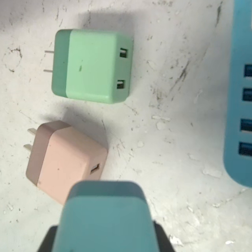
In this image, is the loose green plug at x=90, y=71 narrower than 2.6 cm?
[A] No
[B] Yes

A

I'd like to know which is nearer the camera: the teal plug at x=105, y=213 or the loose green plug at x=90, y=71.
[A] the loose green plug
[B] the teal plug

B

Give me the depth of the loose pink plug at x=64, y=160.
[A] 38.4 cm
[B] 16.9 cm
[C] 25.5 cm

B

Give the 3D distance separating the loose pink plug at x=64, y=160 and the teal plug at x=105, y=213.
[A] 21.8 cm
[B] 102.1 cm
[C] 10.0 cm
[D] 47.1 cm

C

